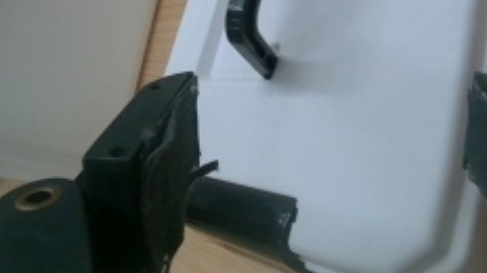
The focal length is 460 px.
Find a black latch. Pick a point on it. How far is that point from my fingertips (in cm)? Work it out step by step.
Where the fingertips would meet: pixel (329, 104), depth ~ 11.2 cm
Black latch: pixel (242, 208), depth ~ 16.8 cm
Forward = object depth - fingertip depth = 16.8 - 11.2 = 5.6 cm
Right of the fingertips ~ -2.7 cm
Down from the fingertips ~ 4.2 cm
Distance = sqrt(forward**2 + right**2 + down**2) = sqrt(5.6**2 + (-2.7)**2 + 4.2**2) = 7.5 cm
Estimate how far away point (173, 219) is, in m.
0.08
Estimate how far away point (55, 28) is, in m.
0.29
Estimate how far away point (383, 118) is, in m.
0.15
